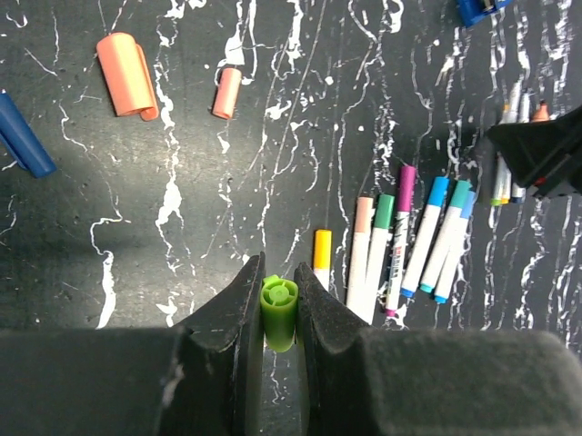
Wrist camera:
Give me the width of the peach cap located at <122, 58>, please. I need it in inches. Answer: 0.9 in.
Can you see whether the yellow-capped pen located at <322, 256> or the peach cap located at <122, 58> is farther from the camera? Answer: The yellow-capped pen.
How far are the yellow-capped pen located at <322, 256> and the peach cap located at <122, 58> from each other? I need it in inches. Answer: 7.5 in.
